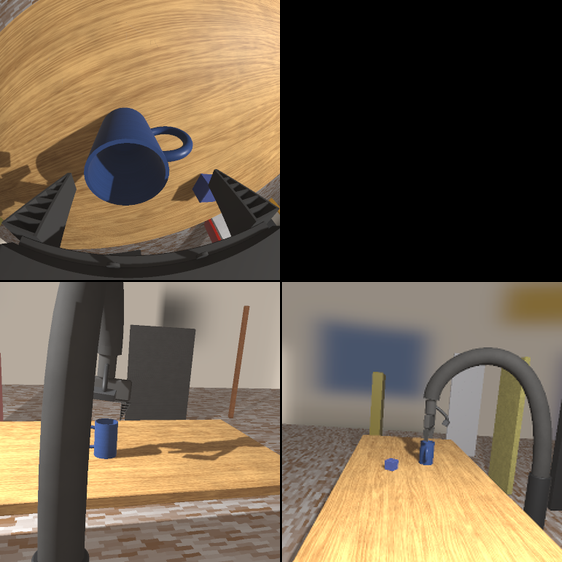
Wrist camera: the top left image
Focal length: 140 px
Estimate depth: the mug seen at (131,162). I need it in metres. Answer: From where the picture was taken, the mug seen at (131,162) is about 0.175 m away.
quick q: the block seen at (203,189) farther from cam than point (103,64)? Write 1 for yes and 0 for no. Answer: 1
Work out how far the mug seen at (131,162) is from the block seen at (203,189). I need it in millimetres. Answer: Taking depth into account, the mug seen at (131,162) and the block seen at (203,189) are 149 mm apart.
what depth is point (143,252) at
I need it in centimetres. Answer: From the viewpoint of this photo, point (143,252) is 187.1 cm away.
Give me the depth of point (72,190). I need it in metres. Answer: Point (72,190) sits 0.084 m from the camera.
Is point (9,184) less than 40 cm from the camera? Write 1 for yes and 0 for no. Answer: 1
